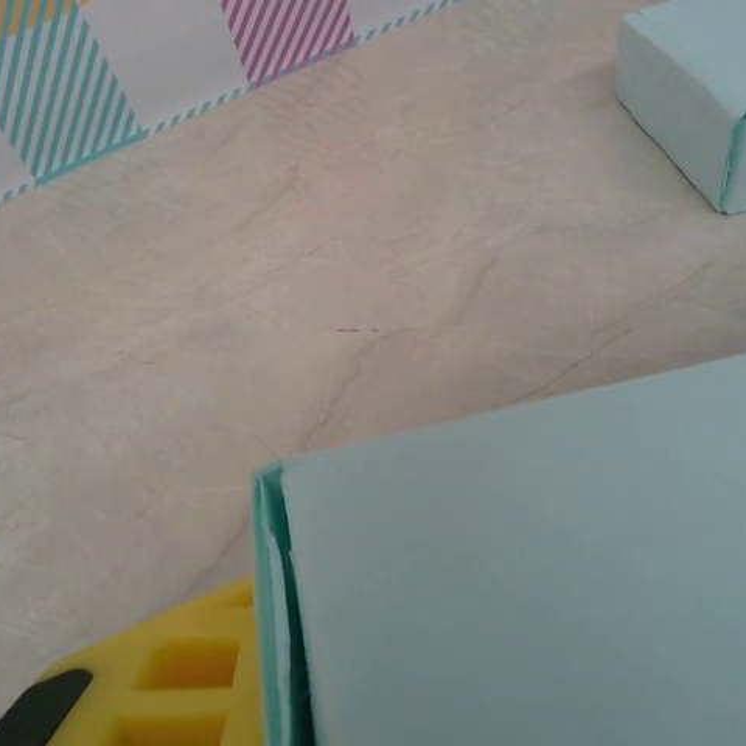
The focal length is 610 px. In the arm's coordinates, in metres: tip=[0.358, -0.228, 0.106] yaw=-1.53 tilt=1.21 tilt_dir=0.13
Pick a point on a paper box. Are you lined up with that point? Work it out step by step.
Paper box: pixel (583, 568)
Going straight down, the gripper lands at: (406, 737)
Gap right in the image ≈ 0.033 m
Gap up in the image ≈ -0.011 m, after correcting for the viewing angle (in raw pixels, the point is above the landing spot)
Image right, in the arm's axes = (cos(yaw), sin(yaw)) = (cos(-1.53), sin(-1.53)) = (0.041, -0.999)
Image up, in the arm's axes = (-sin(yaw), cos(yaw)) = (0.999, 0.041)
Move = gap right * image right + gap up * image up = 0.033 * (0.041, -0.999) + (-0.011) * (0.999, 0.041) = (-0.010, -0.033) m
Goal = tip + move = (0.358, -0.228) + (-0.010, -0.033) = (0.348, -0.261) m
Distance to move = sqrt((-0.010)^2 + (-0.033)^2) = 0.034 m
Lined up (within 0.02 m)? 0.034 >= 0.02, so no
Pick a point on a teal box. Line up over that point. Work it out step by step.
Teal box: pixel (721, 78)
Going straight down, the gripper lands at: (406, 737)
Gap right in the image ≈ 0.147 m
Gap up in the image ≈ 0.197 m
Image right, in the arm's axes = (cos(yaw), sin(yaw)) = (cos(-1.53), sin(-1.53)) = (0.041, -0.999)
Image up, in the arm's axes = (-sin(yaw), cos(yaw)) = (0.999, 0.041)
Move = gap right * image right + gap up * image up = 0.147 * (0.041, -0.999) + 0.197 * (0.999, 0.041) = (0.203, -0.139) m
Goal = tip + move = (0.358, -0.228) + (0.203, -0.139) = (0.561, -0.367) m
Distance to move = sqrt(0.203^2 + (-0.139)^2) = 0.246 m
Lined up before moving (within 0.02 m)? 0.246 >= 0.02, so no
